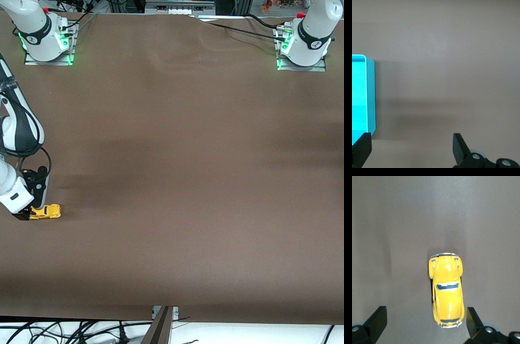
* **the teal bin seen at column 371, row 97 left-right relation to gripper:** Left
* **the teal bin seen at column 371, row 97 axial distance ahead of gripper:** 0.353 meters
